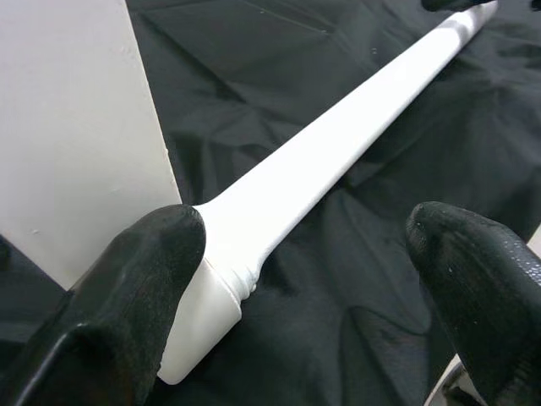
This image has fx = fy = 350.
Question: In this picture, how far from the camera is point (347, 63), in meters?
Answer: Maybe 0.242 meters.

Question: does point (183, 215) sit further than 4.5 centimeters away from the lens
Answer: yes

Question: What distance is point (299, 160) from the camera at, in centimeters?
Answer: The camera is 14.9 centimeters from point (299, 160).

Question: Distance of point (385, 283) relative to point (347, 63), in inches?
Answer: It comes to 6.5 inches.

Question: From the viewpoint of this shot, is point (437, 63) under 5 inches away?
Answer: no

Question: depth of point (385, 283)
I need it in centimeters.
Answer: 14.7 centimeters or so.

